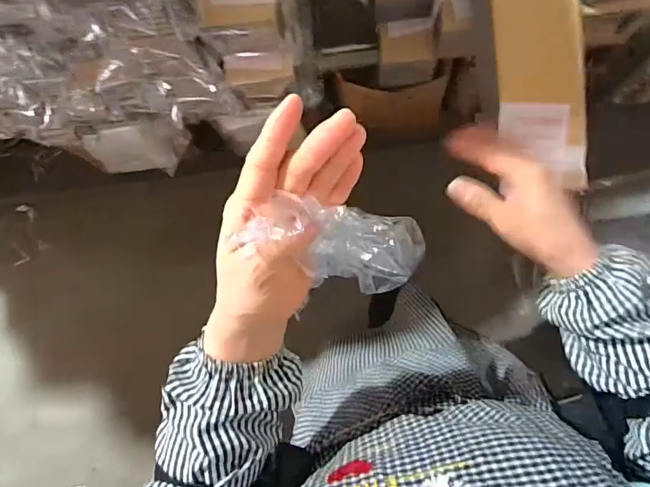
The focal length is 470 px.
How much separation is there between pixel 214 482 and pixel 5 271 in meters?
1.623

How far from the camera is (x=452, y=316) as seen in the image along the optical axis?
1443mm

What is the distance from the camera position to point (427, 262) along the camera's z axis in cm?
145.0

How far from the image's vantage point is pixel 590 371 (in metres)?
0.421

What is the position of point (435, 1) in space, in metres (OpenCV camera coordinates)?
(0.166, -0.366, 0.708)

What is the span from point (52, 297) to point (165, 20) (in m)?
1.465

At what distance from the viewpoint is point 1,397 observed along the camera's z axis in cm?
164.4

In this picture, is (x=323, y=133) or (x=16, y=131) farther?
(x=16, y=131)

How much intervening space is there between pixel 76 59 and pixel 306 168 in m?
0.501

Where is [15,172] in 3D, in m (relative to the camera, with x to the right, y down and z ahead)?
(-1.037, -0.238, 1.588)

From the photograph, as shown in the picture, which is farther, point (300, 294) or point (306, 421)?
point (306, 421)

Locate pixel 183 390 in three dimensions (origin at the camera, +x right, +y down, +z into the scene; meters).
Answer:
(-0.108, 0.112, 0.361)

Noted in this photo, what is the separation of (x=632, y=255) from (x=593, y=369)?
0.106 m

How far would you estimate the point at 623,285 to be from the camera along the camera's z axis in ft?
1.231

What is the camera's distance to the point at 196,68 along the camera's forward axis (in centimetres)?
57.5

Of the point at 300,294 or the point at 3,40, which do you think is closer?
the point at 300,294

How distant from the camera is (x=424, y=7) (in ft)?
2.323

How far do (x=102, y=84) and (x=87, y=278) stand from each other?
4.117 ft

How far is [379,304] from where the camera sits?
132.5 cm

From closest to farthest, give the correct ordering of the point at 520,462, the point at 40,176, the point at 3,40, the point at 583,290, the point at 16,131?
the point at 520,462 < the point at 583,290 < the point at 3,40 < the point at 16,131 < the point at 40,176

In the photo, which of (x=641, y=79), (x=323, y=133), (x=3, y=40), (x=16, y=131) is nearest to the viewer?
(x=323, y=133)

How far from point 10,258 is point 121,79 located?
1362mm

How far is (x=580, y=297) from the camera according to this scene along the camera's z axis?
0.392 metres
